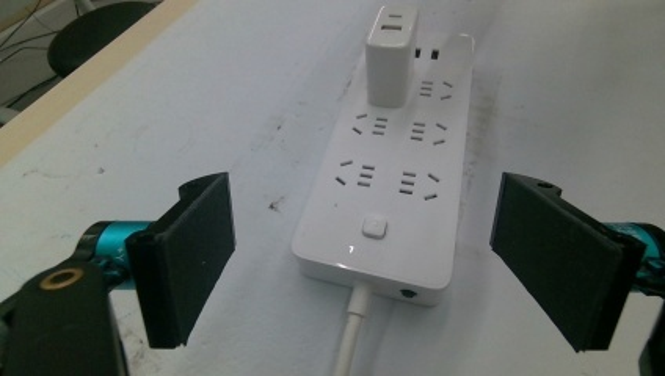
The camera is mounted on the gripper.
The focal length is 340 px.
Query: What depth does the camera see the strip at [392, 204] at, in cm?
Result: 19.5 centimeters.
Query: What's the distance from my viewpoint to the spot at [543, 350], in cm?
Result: 17.1 centimeters.
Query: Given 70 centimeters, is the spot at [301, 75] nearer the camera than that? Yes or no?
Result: Yes.
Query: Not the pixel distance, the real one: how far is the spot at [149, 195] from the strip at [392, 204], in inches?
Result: 7.2 inches.
